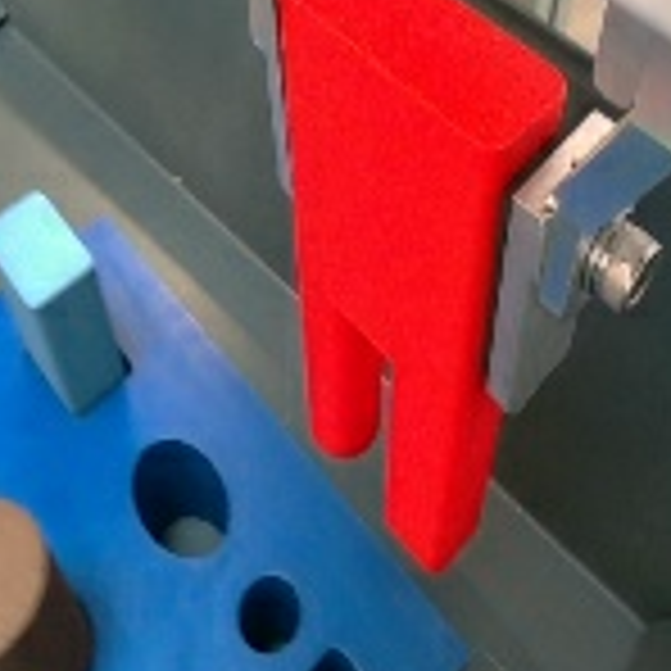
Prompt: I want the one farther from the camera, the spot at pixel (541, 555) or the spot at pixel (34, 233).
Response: spot at pixel (541, 555)

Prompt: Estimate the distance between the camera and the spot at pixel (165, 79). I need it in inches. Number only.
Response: 15.8

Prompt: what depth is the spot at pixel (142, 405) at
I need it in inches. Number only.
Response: 11.6

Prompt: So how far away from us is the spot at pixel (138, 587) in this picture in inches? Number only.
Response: 10.1

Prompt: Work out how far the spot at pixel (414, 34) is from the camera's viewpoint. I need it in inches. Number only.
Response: 4.5

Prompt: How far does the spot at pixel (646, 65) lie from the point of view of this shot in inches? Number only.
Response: 3.5

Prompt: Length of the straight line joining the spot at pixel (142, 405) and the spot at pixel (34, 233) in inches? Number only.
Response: 2.5

